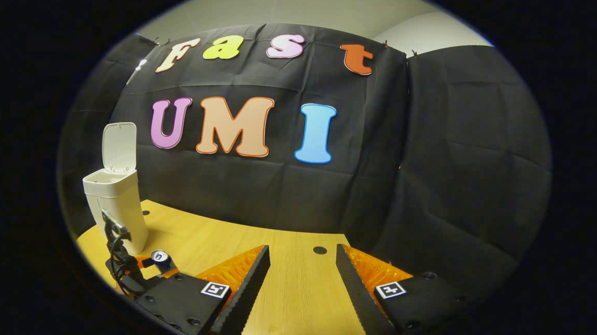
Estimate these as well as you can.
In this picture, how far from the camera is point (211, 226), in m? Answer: 0.667 meters
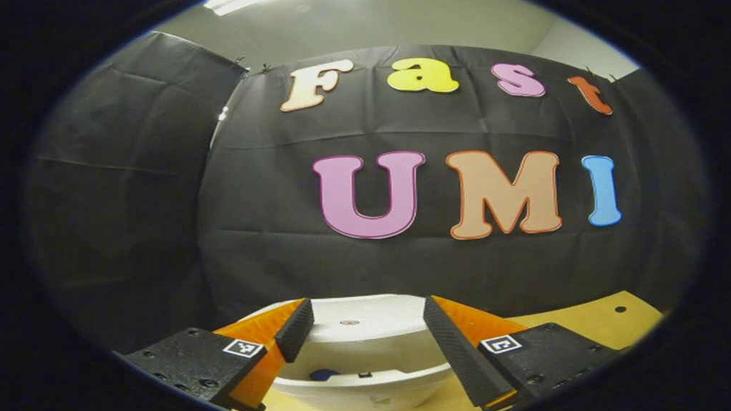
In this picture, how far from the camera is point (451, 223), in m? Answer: 0.569 meters
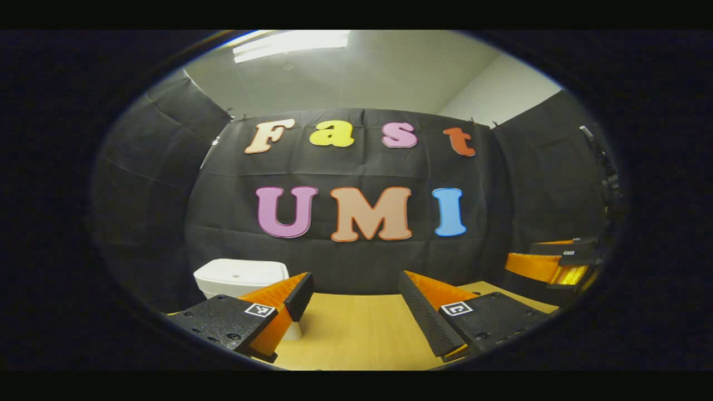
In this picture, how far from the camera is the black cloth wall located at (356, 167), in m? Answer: 0.784 meters
